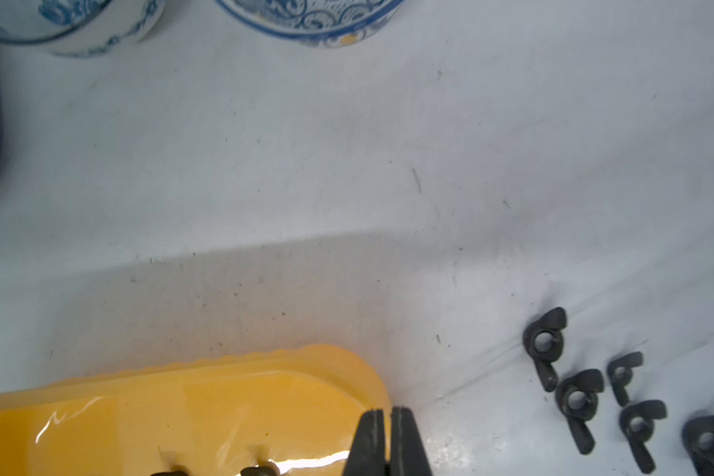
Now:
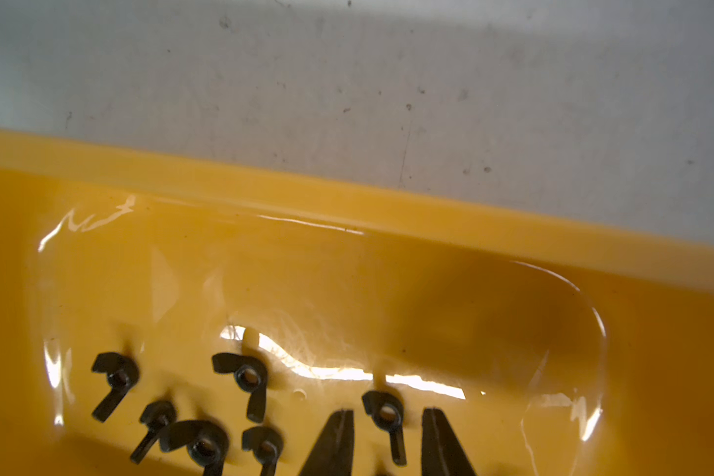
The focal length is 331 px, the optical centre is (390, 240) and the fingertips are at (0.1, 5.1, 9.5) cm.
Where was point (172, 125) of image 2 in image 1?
[112, 339]
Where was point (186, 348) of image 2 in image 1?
out of view
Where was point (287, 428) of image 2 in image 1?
out of view
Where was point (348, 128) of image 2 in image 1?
[207, 314]
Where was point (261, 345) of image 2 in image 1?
[186, 461]
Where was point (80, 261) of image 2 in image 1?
[62, 443]
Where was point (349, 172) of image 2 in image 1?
[213, 337]
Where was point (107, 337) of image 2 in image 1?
out of view
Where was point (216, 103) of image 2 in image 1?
[134, 321]
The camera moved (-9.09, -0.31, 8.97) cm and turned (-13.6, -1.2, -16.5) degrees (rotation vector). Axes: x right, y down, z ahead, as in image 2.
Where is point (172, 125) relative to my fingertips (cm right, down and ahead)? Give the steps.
In image 1: (112, 339)
Lens distortion: small, but non-square pixels can throw off triangulation
Depth ≈ 11.5 cm
Right of the camera ≈ -7.6 cm
Down from the camera ≈ -3.7 cm
From the fingertips = (right, down, depth) − fingertips = (-7.6, -3.7, 11.5) − (0.1, 5.1, 9.5) = (-7.7, -8.8, 2.0) cm
If I closed now, would that point be between the fingertips? no
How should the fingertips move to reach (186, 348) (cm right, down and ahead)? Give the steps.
In image 1: out of view, so can't triangulate
Depth ≈ 12.7 cm
Right of the camera ≈ -7.8 cm
Down from the camera ≈ 3.9 cm
From the fingertips = (right, down, depth) − fingertips = (-7.8, 3.9, 12.7) − (0.1, 5.1, 9.5) = (-7.9, -1.2, 3.2) cm
If I closed now, would that point be between the fingertips? no
